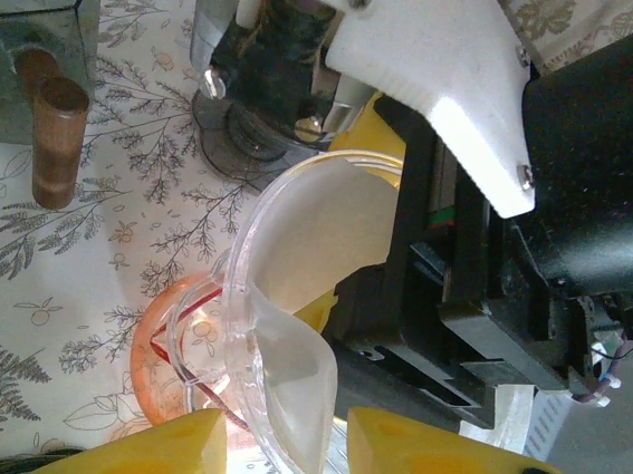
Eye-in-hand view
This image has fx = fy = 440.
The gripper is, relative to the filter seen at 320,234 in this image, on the left.
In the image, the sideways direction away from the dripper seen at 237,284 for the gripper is right.
